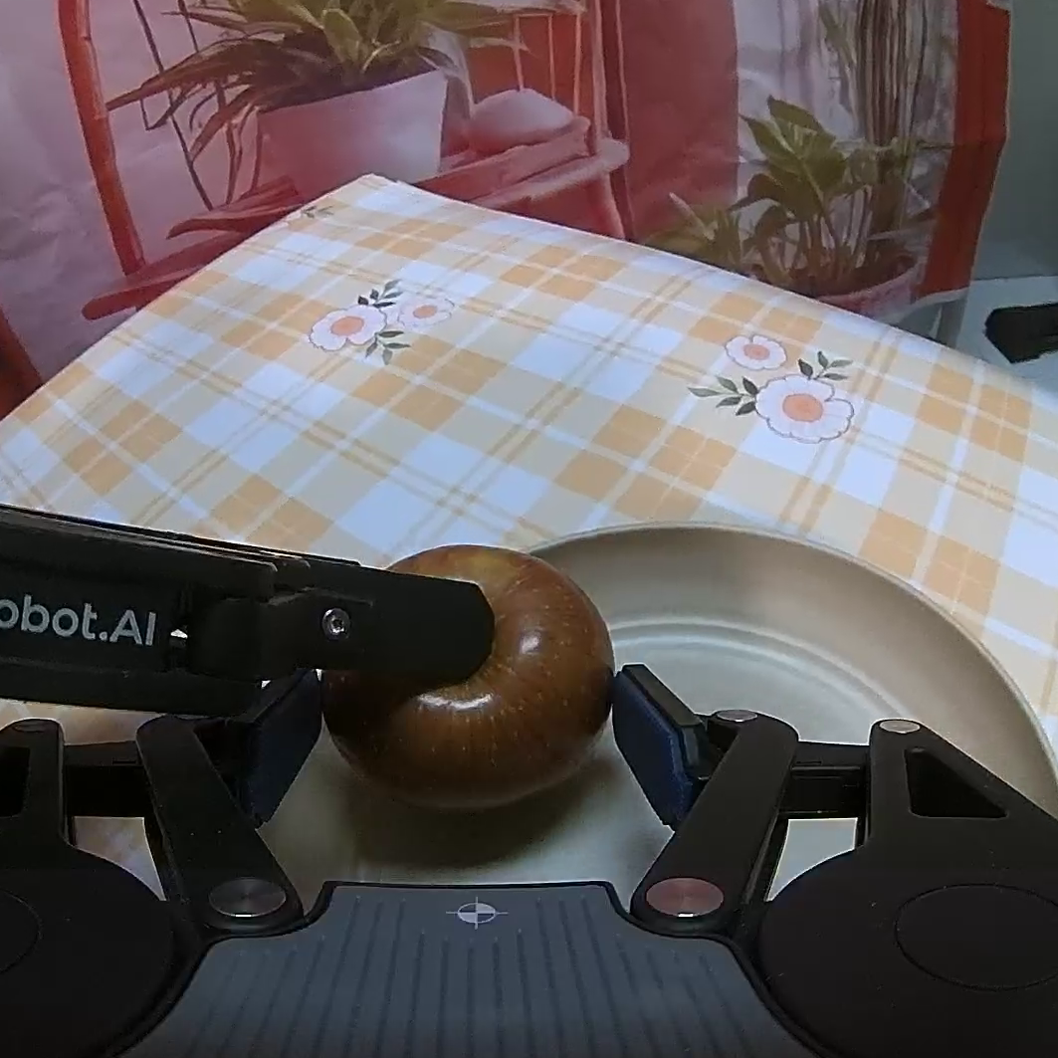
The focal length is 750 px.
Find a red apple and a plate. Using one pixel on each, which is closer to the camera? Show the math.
Red apple: pixel (510, 733), depth ~ 12.6 cm
Plate: pixel (791, 629), depth ~ 18.7 cm
Comparison: 12.6 < 18.7
Closer: red apple
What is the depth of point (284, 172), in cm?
50.9
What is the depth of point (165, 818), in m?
0.07
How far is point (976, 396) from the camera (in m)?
0.26
